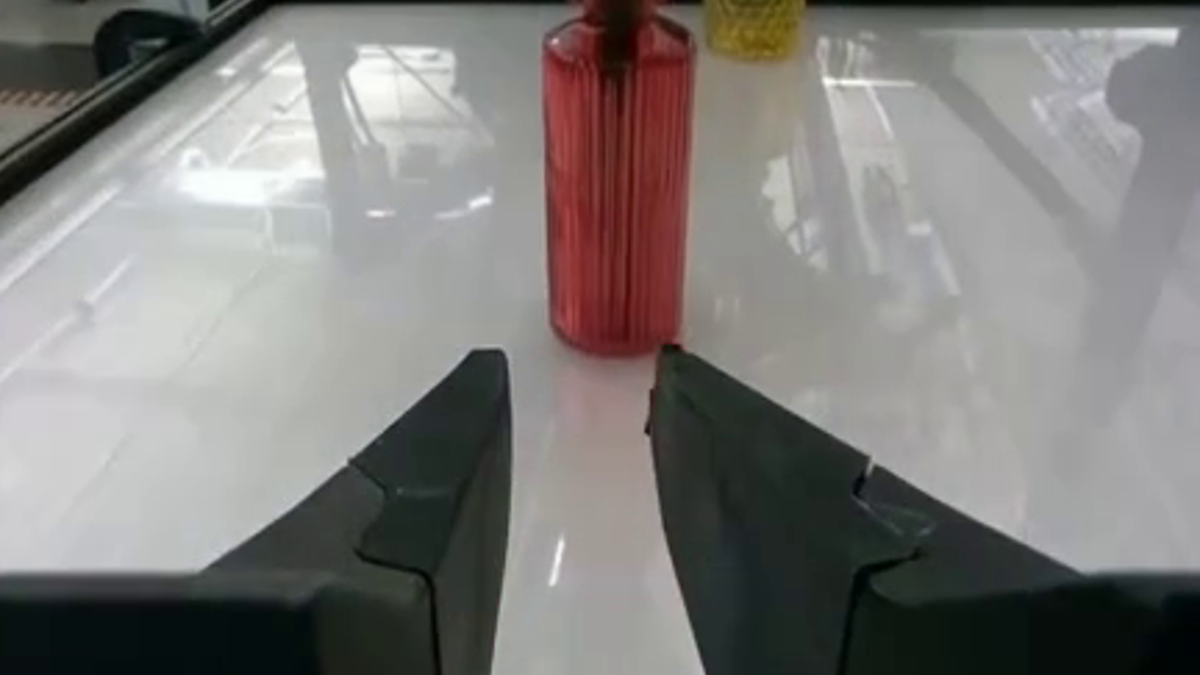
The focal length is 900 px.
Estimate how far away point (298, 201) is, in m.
0.459
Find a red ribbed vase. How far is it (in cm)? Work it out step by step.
Location: (618, 179)
Opposite edges: (545, 184), (687, 184)
Size in pixels = 687 - 545 = 142 px
True size ≈ 4.8 cm
Depth = focal length · true size / size in pixels = 900 · 4.8 / 142 = 30.4 cm
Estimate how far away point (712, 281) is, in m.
0.375
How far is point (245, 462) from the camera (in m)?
0.302
